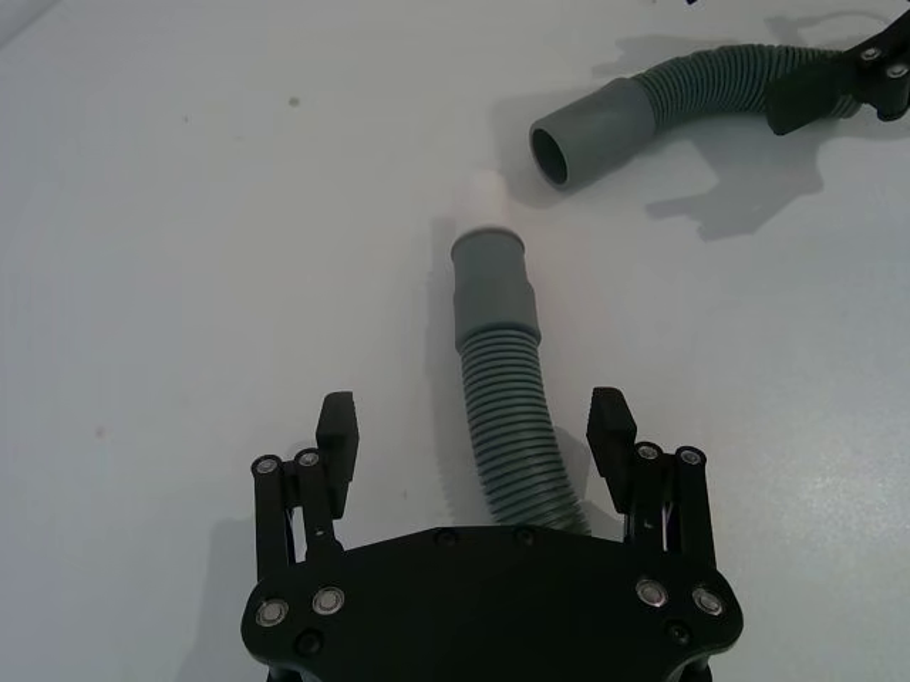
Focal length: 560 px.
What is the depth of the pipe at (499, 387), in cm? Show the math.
Physical size ~ 2.0 cm
Endpoints: (464, 396), (543, 378)
Apparent size = sqrt((543 - 464)**2 + (396 - 378)**2) = 81 px
Distance from the camera = focal length * physical size / apparent size = 560 * 2.0 / 81 = 13.8 cm
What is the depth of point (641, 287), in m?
0.187
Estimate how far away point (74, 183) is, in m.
0.187
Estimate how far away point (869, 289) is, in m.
0.197
